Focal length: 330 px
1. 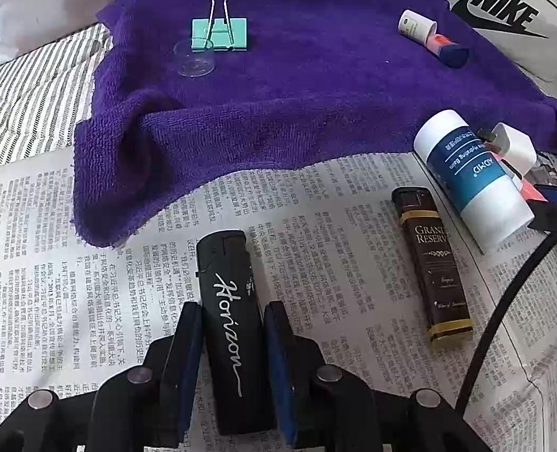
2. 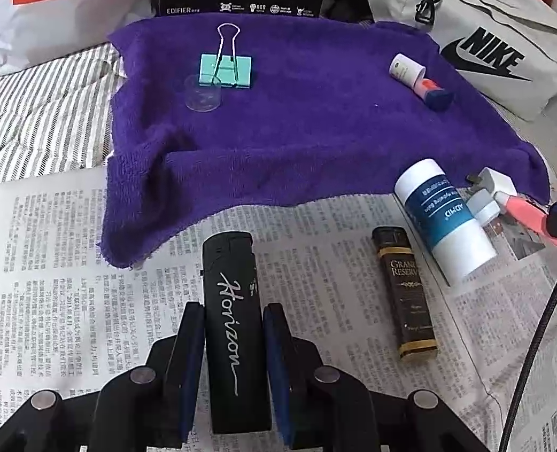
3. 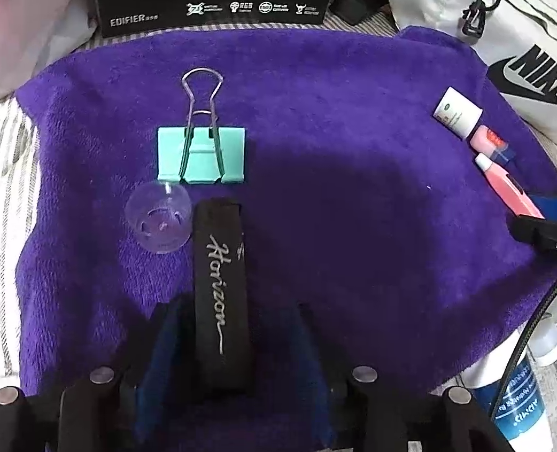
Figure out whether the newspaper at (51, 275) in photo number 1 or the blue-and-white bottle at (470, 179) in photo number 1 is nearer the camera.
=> The newspaper.
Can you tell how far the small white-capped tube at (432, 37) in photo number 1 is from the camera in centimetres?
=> ~25 centimeters.
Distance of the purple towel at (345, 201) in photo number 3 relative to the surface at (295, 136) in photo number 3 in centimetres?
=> ~5 centimeters.
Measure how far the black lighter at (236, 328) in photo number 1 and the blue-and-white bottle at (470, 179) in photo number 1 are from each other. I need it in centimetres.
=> ~13 centimeters.
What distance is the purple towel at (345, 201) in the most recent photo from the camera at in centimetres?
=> ~17 centimeters.
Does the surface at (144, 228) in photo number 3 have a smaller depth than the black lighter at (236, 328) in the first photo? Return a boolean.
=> False
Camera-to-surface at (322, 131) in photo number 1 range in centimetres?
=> ~15 centimeters.
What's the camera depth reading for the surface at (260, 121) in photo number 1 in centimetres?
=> ~14 centimeters.
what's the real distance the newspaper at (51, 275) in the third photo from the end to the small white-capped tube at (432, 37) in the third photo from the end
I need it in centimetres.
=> ~35 centimeters.
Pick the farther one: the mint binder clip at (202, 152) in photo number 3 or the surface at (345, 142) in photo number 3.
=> The surface at (345, 142) in photo number 3.
